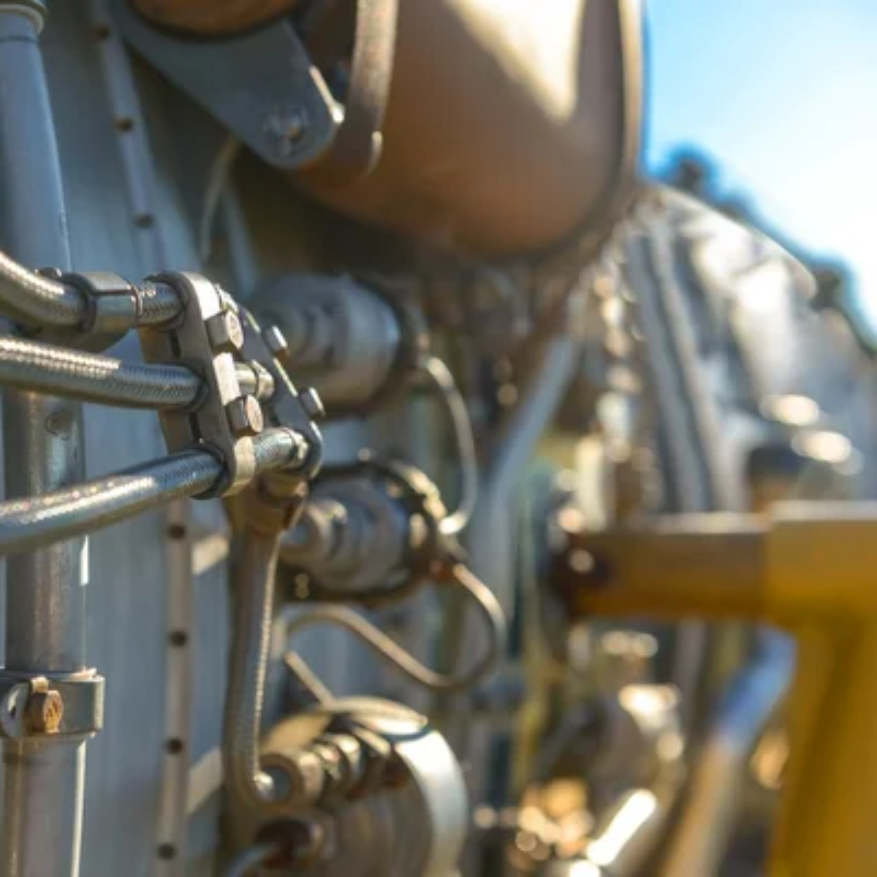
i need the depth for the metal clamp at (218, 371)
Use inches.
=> It's roughly 45.1 in from the lens.
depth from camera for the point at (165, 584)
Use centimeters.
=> Roughly 138.9 cm from the viewpoint.
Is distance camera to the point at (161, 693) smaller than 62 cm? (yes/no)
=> No
